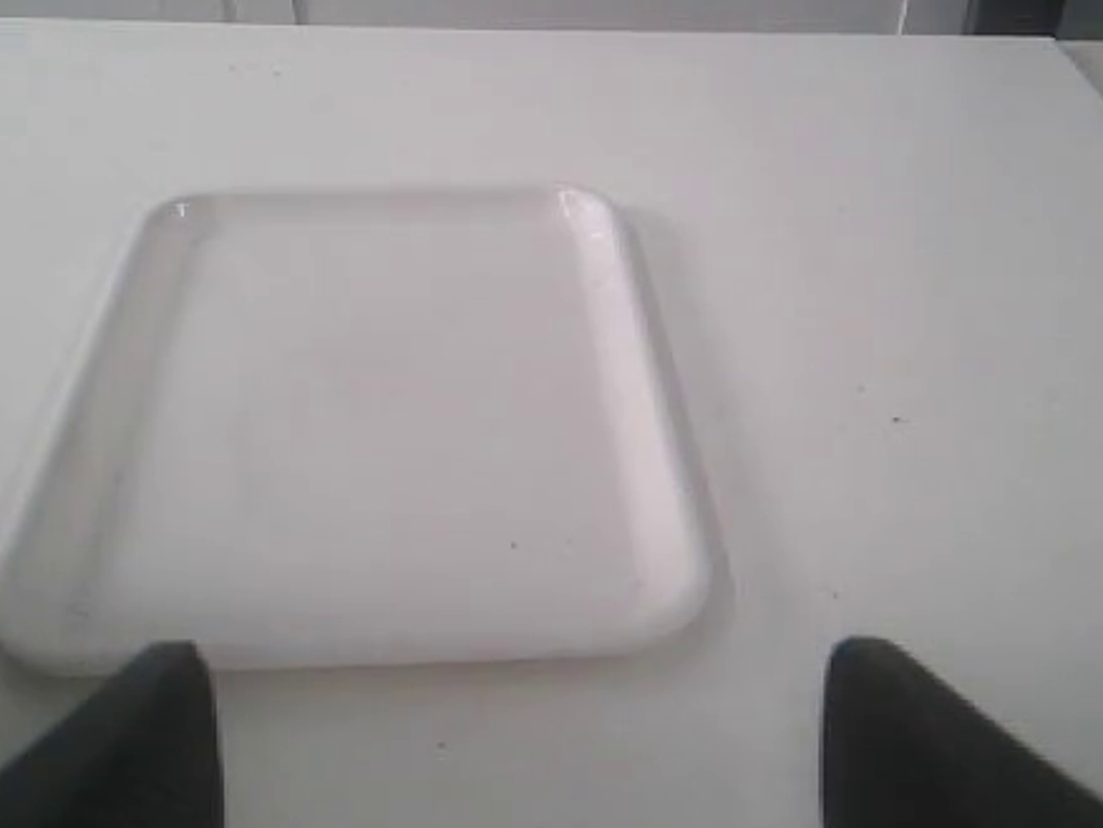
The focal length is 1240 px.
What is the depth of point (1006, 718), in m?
0.31
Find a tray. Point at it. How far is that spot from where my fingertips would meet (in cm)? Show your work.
Where the fingertips would meet: at (524, 752), depth ≈ 12.0 cm
Tray: at (366, 429), depth ≈ 39.8 cm
Forward = object depth − fingertip depth = 39.8 − 12.0 = 27.8 cm
Right of the fingertips ≈ -4.7 cm
Down from the fingertips ≈ -2.5 cm
Distance = √(forward² + right² + down²) = √(27.8² + (-4.7)² + (-2.5)²) = 28.3 cm
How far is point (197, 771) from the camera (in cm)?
11.2
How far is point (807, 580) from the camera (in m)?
0.34
